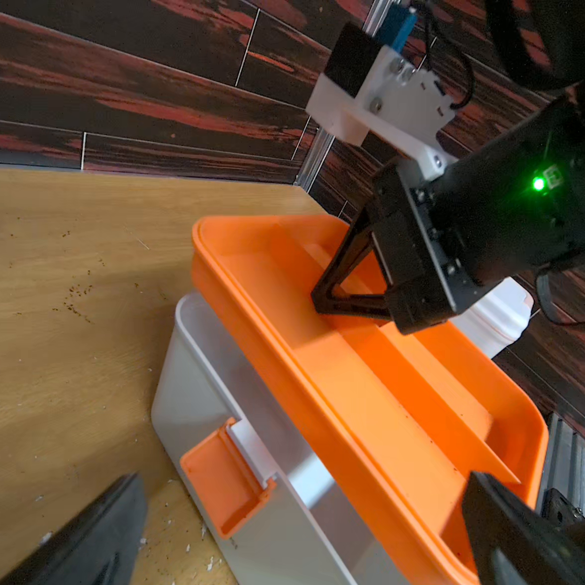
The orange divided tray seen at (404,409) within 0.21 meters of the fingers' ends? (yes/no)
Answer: Yes
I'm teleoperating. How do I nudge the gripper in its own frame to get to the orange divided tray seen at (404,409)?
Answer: Right by 0.067 meters / down by 0.065 meters / forward by 0.099 meters
